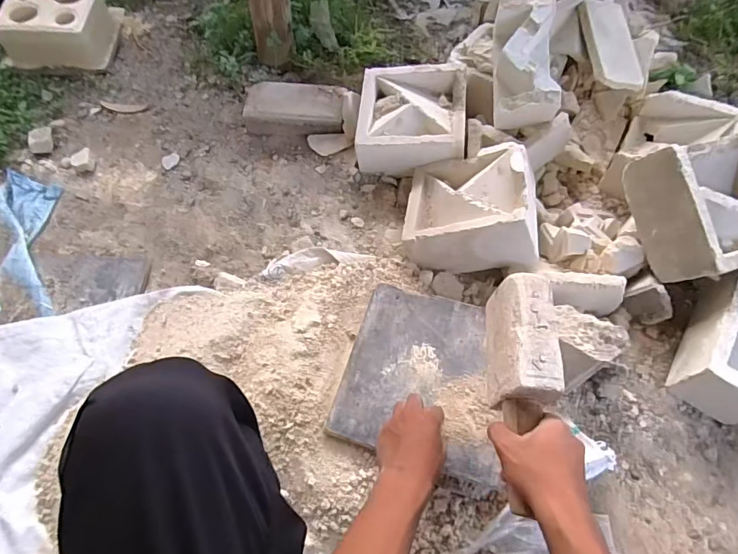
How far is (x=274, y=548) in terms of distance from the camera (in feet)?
1.103

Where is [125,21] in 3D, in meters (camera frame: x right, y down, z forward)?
(-0.653, -0.683, 1.217)

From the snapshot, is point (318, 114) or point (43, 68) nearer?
point (318, 114)

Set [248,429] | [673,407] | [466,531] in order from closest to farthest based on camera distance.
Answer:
[248,429]
[466,531]
[673,407]

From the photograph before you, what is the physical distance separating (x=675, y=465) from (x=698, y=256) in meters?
0.301

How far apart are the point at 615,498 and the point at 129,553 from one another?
625mm

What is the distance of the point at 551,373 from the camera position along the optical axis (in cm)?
48.5

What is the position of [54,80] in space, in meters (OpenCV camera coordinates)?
(-0.758, -0.474, 1.090)

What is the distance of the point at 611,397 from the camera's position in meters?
0.722

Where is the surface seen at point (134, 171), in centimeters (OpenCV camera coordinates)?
(-49.1, -22.0, 95.4)

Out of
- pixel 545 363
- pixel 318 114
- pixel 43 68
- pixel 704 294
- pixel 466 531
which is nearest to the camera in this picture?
pixel 545 363

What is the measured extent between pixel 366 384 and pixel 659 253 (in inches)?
19.92

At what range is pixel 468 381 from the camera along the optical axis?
65.6 centimetres

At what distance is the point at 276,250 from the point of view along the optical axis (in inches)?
33.04

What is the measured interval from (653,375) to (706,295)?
16.8 cm

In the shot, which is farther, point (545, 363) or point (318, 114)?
point (318, 114)

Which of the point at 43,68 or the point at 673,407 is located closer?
the point at 673,407

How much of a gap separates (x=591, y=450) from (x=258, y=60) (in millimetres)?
1050

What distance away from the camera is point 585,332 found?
679mm

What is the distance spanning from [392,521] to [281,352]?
0.324 m

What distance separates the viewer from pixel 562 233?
77.7cm

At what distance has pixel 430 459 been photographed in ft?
1.662

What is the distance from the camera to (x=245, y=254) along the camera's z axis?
0.847 metres
